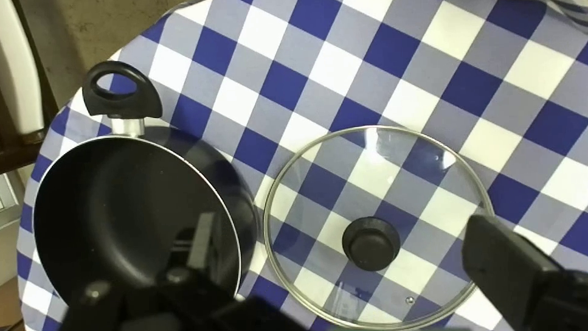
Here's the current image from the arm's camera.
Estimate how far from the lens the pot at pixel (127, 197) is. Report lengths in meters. About 0.566 meters
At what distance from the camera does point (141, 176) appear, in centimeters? About 55.6 centimeters
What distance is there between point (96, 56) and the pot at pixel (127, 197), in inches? About 34.7 inches
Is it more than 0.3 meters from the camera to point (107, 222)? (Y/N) Y
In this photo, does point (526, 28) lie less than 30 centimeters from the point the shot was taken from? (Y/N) N
